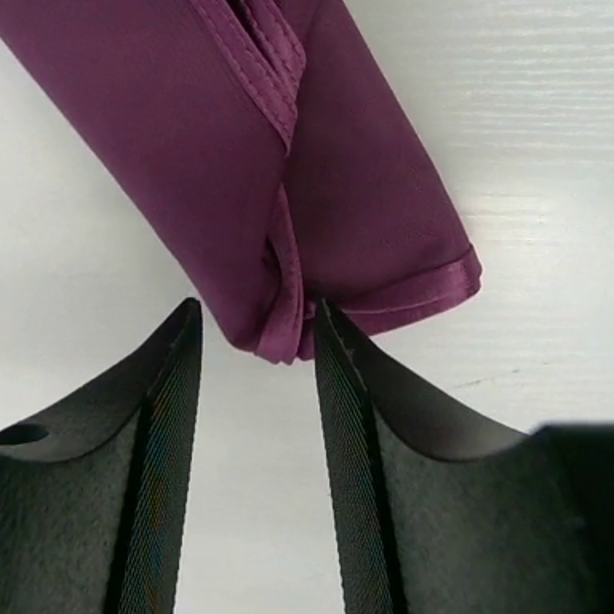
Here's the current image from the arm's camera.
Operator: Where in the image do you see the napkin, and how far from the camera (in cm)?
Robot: (205, 61), 15.3 cm
